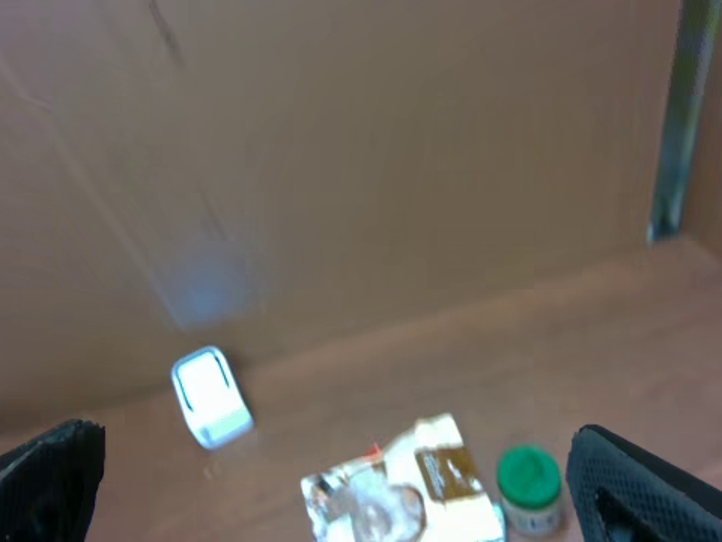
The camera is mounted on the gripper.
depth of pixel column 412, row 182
71.2 centimetres.

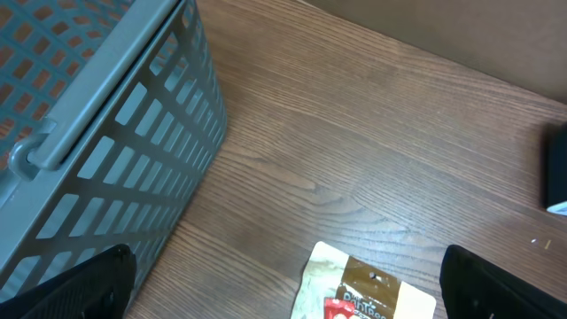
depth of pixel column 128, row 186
20.5 centimetres.

